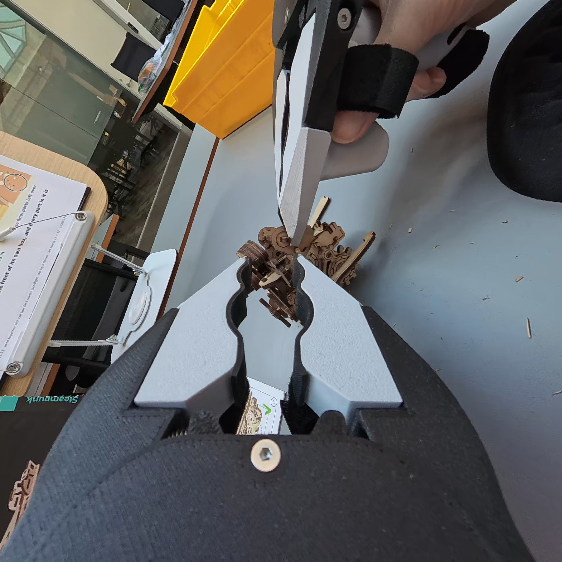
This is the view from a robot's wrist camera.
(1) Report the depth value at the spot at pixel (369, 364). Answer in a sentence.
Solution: Its depth is about 2.9 inches.
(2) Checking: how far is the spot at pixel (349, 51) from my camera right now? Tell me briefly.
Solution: 4.3 inches or so.
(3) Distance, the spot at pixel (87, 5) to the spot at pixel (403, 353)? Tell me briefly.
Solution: About 226.6 inches.
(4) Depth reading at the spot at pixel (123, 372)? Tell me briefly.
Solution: Maybe 2.8 inches.
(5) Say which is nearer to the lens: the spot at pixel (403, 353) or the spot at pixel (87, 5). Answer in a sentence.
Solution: The spot at pixel (403, 353) is in front.
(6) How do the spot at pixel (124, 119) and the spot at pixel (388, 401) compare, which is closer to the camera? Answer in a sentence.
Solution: The nearer one is the spot at pixel (388, 401).
